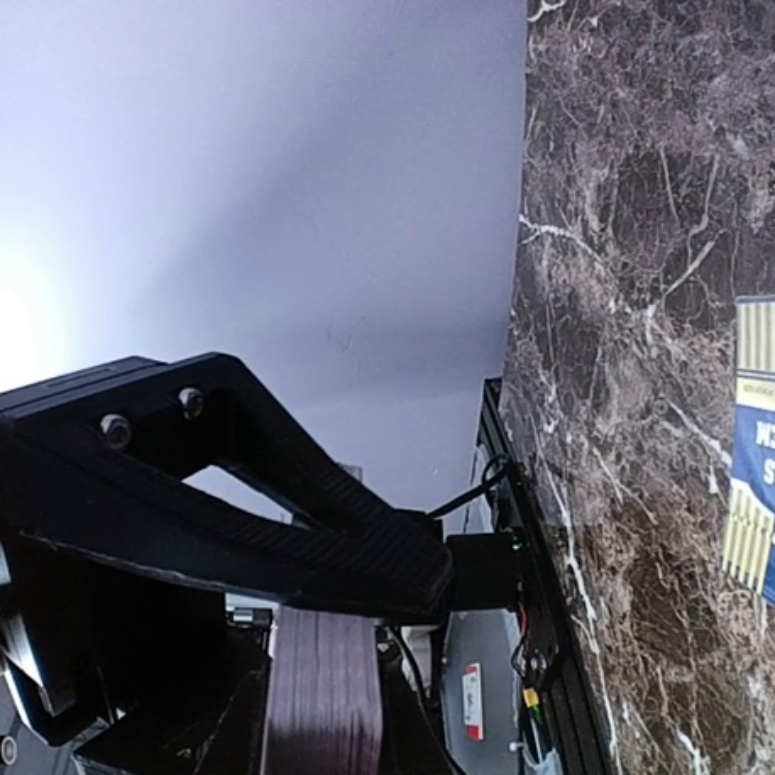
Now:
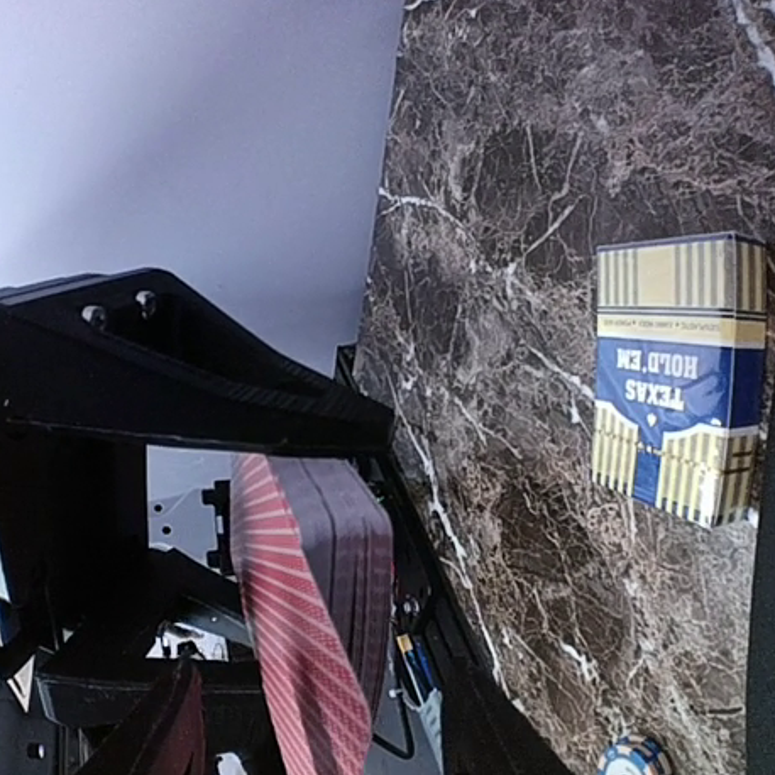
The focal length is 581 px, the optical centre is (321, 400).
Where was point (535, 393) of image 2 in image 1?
[673, 454]
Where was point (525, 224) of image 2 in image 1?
[663, 261]
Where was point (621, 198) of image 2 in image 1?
[765, 235]
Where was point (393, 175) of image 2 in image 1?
[531, 201]
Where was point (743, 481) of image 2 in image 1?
out of view
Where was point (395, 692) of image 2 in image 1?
[515, 746]
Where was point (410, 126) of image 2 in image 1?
[544, 148]
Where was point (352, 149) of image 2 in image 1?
[490, 174]
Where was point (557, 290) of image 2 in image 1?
[698, 339]
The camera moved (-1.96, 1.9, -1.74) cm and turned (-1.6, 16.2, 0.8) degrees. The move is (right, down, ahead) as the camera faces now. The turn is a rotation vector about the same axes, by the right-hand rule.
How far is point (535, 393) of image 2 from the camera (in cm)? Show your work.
Same point in image 1: (673, 454)
Lens distortion: too large to triangulate
Estimated depth ≈ 27.8 cm
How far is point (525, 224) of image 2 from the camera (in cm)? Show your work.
Same point in image 1: (663, 261)
Lens distortion: too large to triangulate
Estimated depth ≈ 27.4 cm
